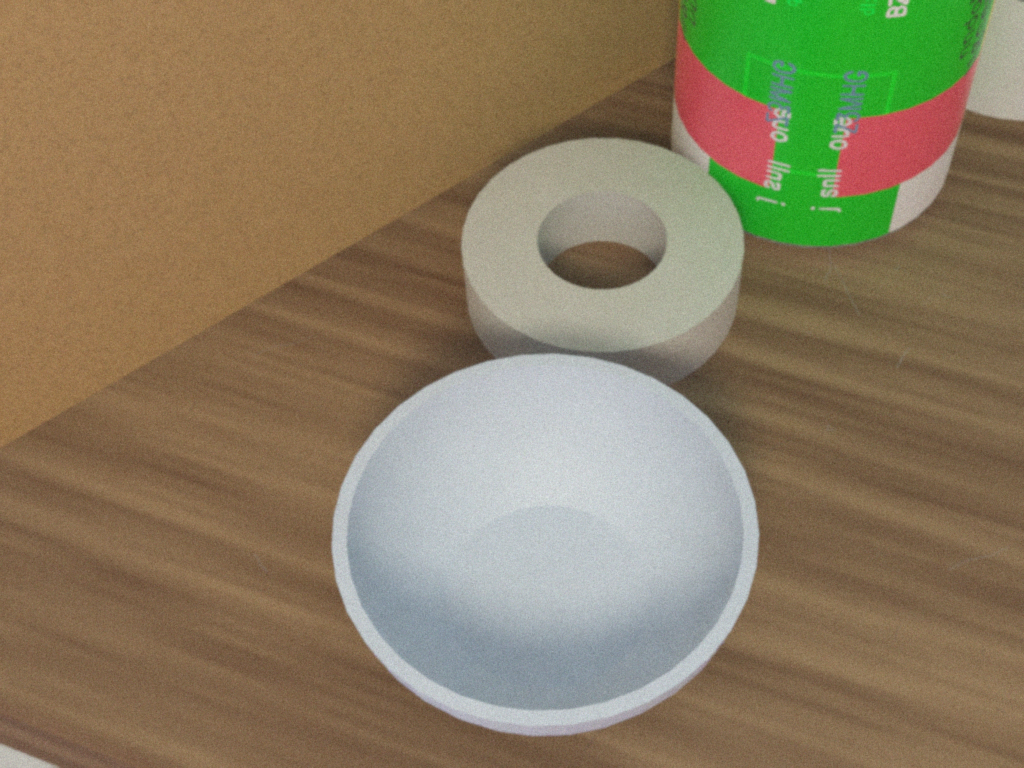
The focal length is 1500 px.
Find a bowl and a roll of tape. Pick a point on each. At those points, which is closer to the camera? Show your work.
Bowl: pixel (545, 543), depth ≈ 33.6 cm
Roll of tape: pixel (611, 208), depth ≈ 38.2 cm
Comparison: 33.6 < 38.2
Closer: bowl
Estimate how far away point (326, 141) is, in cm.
36.3
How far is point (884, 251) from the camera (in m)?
0.386
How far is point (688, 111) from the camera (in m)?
0.376
